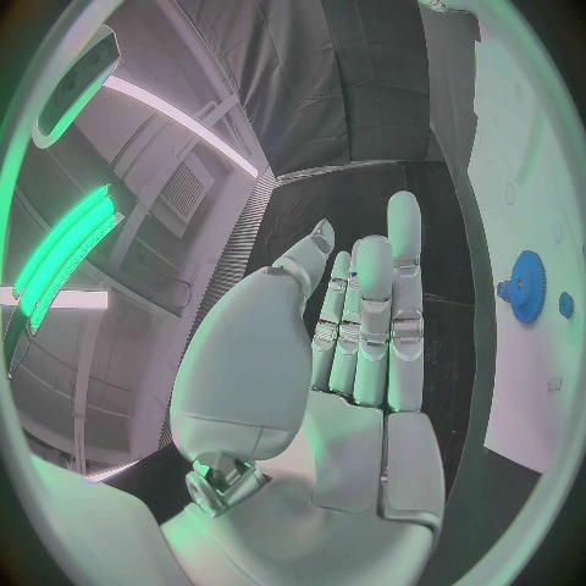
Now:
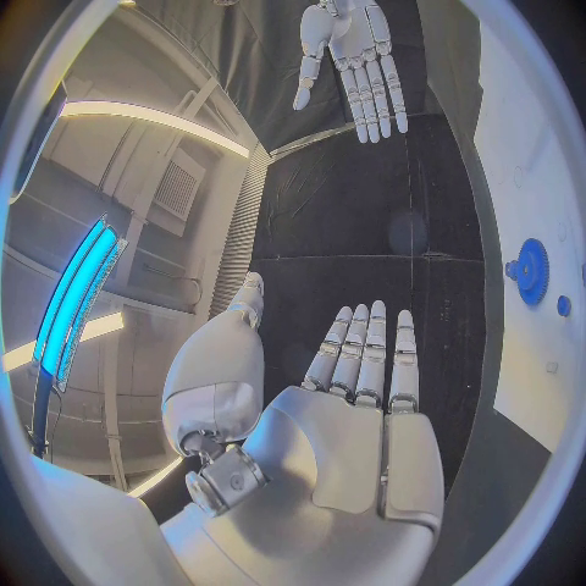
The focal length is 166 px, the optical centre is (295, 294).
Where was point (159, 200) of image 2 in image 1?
[165, 197]
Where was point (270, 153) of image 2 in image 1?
[277, 177]
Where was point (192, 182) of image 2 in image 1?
[199, 188]
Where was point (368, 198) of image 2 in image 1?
[364, 233]
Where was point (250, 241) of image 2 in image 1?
[246, 256]
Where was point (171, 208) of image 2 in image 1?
[175, 207]
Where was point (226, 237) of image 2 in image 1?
[223, 249]
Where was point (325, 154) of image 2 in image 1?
[328, 187]
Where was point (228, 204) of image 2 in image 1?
[230, 218]
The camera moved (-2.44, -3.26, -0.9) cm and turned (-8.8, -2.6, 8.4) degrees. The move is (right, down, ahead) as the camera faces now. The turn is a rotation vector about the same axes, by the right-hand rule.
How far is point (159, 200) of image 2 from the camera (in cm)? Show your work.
In image 1: (165, 197)
Lens distortion: too large to triangulate
Depth ≈ 109.7 cm
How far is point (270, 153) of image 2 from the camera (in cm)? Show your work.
In image 1: (277, 177)
Lens distortion: too large to triangulate
Depth ≈ 116.3 cm
